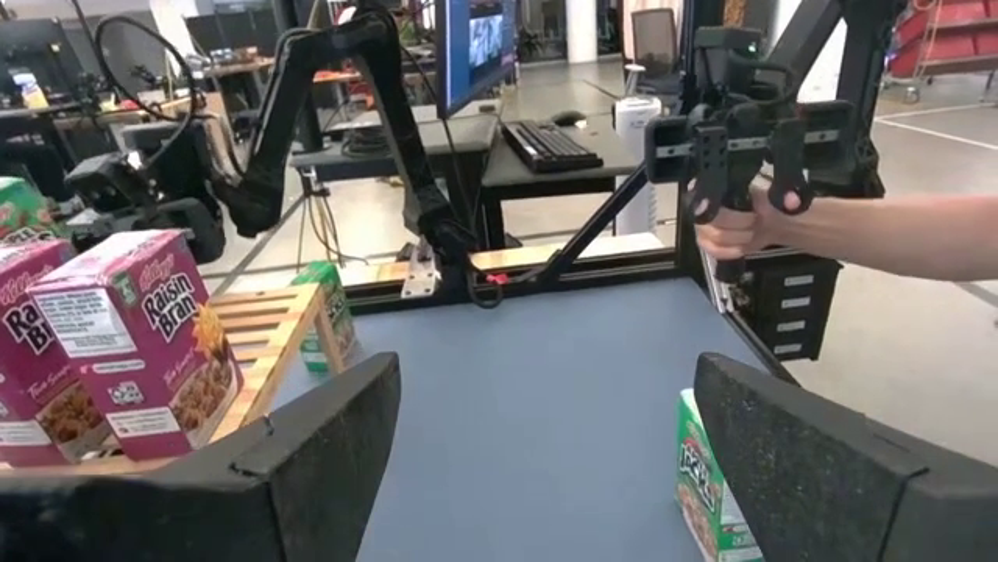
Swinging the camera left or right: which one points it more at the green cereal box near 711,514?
right
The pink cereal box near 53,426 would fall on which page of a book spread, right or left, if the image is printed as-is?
left
